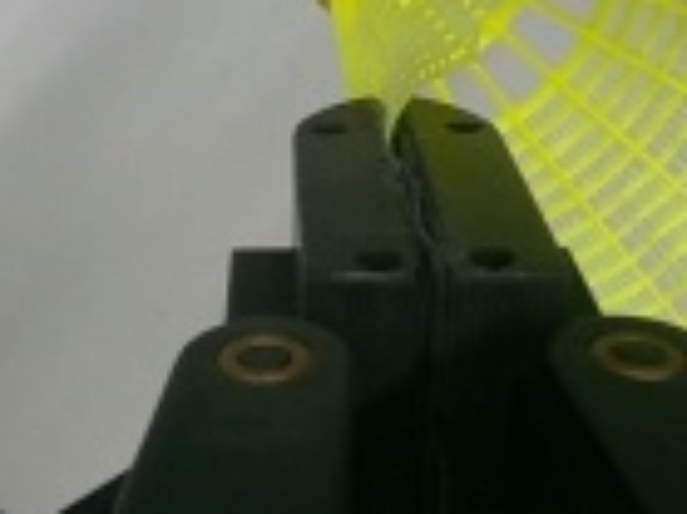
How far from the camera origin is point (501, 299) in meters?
0.086

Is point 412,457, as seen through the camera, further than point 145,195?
No

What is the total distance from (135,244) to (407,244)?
138 mm

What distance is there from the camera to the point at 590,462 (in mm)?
71

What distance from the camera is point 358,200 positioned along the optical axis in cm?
9.9

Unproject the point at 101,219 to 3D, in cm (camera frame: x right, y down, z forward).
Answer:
(-5.0, -0.8, 22.1)

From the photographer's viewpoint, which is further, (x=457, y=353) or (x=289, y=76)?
(x=289, y=76)

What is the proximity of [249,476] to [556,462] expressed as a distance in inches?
0.97

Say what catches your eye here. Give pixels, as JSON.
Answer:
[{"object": "shuttlecock", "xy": [649, 42]}]

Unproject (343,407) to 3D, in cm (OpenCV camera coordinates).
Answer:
(0.0, 1.0, 7.4)

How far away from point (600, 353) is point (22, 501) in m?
0.164

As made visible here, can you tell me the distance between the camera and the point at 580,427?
73 mm

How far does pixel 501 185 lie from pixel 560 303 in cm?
2.0

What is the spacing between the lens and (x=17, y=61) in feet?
0.726

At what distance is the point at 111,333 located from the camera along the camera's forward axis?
22.0cm

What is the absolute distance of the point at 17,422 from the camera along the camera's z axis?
0.708ft

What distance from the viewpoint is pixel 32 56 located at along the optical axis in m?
0.222
